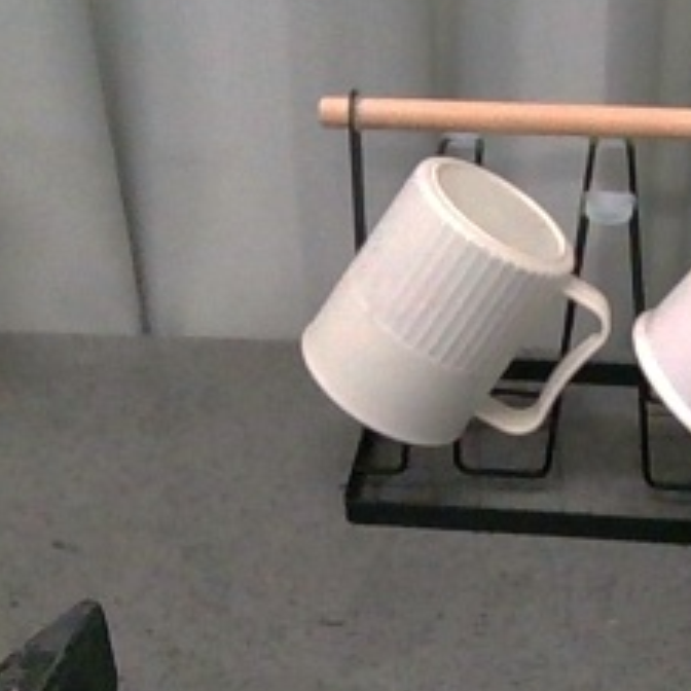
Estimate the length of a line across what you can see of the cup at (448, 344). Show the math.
Actual size ~ 11.4 cm
Edges: (387, 436), (540, 208)
Size in the image = sqrt((540 - 387)**2 + (436 - 208)**2) = 275 px
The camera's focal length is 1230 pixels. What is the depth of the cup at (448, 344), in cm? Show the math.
Depth = focal length * actual size / size in the image = 1230 * 11.4 / 275 = 51.0 cm
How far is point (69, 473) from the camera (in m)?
0.598
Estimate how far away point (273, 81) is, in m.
0.628
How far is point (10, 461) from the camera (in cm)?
60.6
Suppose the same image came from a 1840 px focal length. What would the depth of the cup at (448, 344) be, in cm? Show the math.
Depth = focal length * actual size / size in the image = 1840 * 11.4 / 275 = 76.3 cm
